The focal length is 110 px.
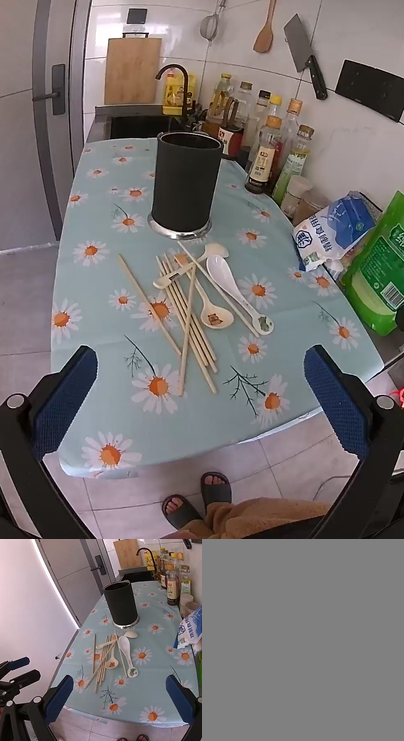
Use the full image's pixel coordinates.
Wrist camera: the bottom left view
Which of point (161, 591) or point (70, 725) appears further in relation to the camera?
point (70, 725)

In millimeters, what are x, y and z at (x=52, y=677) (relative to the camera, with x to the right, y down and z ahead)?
(-782, 572, 1610)

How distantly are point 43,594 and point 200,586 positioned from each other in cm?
176.8

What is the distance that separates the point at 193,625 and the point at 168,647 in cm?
10.9

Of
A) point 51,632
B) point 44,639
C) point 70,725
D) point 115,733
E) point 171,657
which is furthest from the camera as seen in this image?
point 51,632

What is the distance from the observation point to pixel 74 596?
1.67 m

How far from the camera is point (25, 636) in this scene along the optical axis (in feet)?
4.08

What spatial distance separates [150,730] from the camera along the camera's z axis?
73.7 cm

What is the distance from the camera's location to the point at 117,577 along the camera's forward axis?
1.09 metres

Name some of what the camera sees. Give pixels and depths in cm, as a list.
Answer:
- black cylindrical utensil holder (121,603): 38.2 cm
- daisy tablecloth (157,688): 24.3 cm
- blue-white salt bag (196,627): 24.3 cm

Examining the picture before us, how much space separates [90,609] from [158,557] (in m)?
1.37

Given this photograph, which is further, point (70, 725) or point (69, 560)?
point (69, 560)

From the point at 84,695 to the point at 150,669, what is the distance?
20.8 centimetres

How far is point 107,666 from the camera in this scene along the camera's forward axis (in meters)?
0.35

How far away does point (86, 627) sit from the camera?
0.56 metres

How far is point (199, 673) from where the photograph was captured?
206 mm

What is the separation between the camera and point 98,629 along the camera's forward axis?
0.51 meters

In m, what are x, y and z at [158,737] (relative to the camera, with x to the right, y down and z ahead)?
(0.484, 0.893, 0.652)
